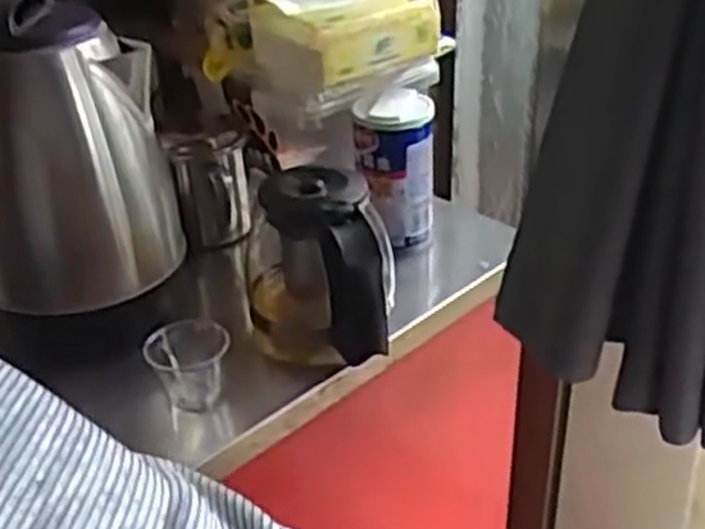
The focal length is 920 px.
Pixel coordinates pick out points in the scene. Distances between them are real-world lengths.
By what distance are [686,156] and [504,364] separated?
1.057 ft

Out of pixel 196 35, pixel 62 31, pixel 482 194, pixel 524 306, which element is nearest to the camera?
pixel 62 31

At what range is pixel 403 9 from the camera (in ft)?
2.386

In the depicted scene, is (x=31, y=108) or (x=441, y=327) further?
(x=441, y=327)

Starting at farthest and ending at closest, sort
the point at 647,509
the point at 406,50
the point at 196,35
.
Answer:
the point at 647,509, the point at 196,35, the point at 406,50

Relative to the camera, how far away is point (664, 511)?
2.921 feet

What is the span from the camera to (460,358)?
76.2cm

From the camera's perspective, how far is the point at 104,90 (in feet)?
1.971

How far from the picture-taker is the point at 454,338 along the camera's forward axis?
746 millimetres

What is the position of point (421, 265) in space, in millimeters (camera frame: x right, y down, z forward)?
(58, 1, 771)

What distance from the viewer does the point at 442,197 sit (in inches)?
34.47

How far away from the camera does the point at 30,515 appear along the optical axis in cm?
13.0

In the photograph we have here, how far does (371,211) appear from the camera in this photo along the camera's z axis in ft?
2.109

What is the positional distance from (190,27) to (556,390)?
48.2 cm

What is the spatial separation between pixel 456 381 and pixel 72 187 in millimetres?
341

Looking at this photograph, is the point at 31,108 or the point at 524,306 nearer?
the point at 31,108

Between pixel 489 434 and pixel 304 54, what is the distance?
0.375 m

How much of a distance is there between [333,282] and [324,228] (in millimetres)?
36

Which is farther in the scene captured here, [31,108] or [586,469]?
[586,469]

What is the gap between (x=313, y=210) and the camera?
62.3 centimetres

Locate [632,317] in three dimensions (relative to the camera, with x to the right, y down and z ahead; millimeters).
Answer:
(203, 38, 655)

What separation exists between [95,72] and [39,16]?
5.8 centimetres

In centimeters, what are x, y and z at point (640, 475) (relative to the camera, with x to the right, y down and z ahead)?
(28.5, 20.9, 89.2)
